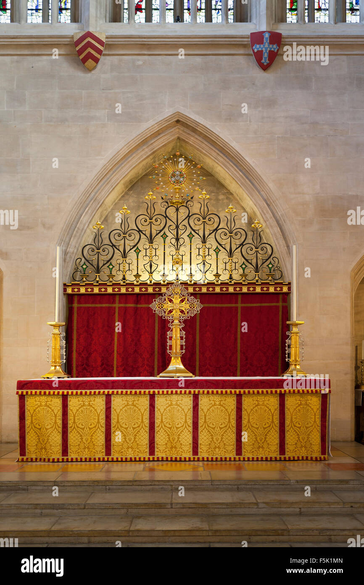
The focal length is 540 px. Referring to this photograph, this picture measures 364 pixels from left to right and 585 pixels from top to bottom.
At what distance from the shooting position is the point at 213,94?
25.3 ft

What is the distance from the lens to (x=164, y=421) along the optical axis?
542 cm

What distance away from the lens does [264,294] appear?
7449 millimetres

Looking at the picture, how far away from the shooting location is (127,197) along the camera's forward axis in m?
8.48

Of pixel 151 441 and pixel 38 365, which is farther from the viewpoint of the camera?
pixel 38 365

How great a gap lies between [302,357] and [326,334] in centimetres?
55

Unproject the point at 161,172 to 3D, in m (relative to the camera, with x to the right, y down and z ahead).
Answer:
(-0.33, -1.88, 8.53)

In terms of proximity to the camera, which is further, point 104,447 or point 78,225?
point 78,225

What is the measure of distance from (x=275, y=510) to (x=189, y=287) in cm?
361

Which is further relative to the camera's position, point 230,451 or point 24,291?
point 24,291

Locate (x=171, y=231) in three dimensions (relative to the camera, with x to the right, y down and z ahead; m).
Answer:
(-0.16, -0.92, 8.30)

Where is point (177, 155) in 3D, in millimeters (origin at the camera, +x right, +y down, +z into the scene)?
(-75, -2124, 8484)

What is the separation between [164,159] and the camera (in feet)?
27.8

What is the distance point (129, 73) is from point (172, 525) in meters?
6.12

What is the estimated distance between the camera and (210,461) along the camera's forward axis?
5.43 meters

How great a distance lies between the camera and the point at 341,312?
7.33m

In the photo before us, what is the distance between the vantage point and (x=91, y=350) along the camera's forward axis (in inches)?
291

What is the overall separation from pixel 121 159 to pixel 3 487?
186 inches

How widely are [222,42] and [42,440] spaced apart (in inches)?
228

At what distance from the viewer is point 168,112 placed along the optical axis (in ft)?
25.1
